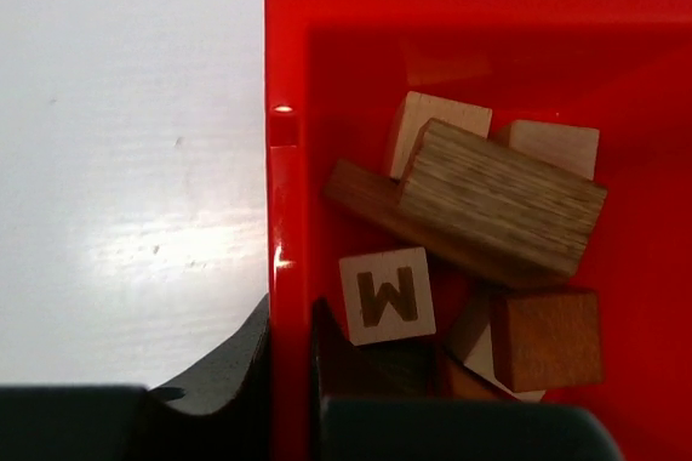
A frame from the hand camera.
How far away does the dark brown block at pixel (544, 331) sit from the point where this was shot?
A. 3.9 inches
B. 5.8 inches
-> B. 5.8 inches
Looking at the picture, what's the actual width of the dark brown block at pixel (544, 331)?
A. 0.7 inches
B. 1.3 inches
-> B. 1.3 inches
